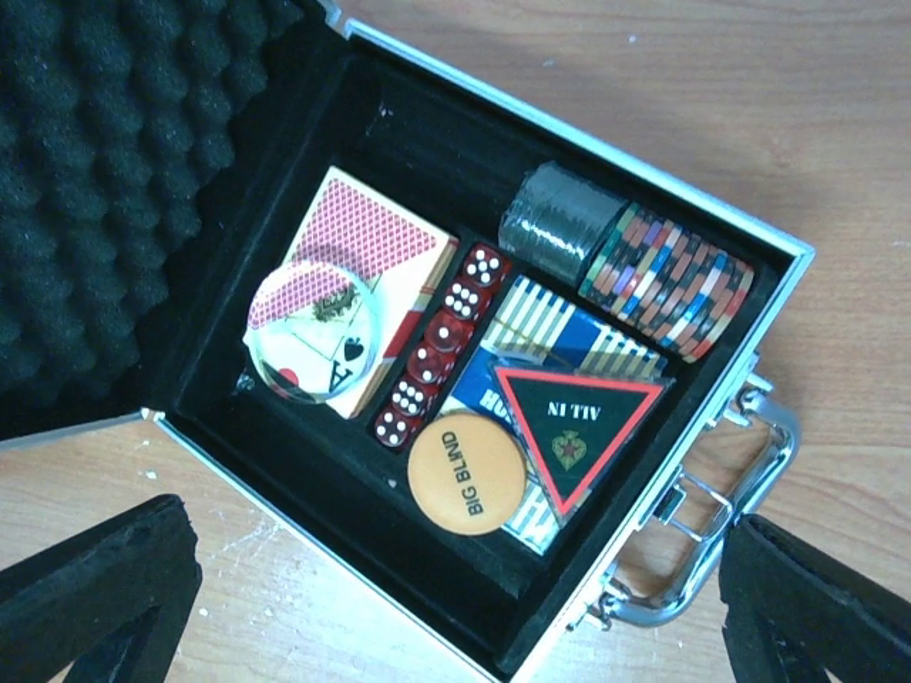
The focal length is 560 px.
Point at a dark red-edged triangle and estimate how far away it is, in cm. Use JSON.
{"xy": [564, 411], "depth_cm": 20.5}
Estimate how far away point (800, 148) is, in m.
0.22
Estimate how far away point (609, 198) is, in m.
0.20
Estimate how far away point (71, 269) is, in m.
0.20
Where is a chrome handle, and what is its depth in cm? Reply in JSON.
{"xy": [652, 611], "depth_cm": 22.1}
